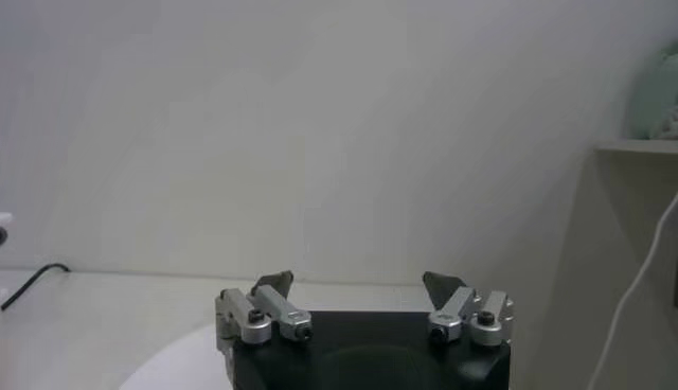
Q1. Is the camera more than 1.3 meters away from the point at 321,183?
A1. No.

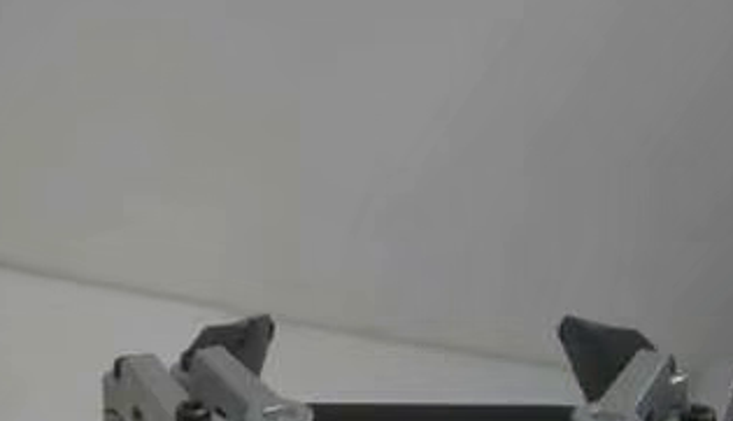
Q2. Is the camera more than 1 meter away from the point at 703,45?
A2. No.

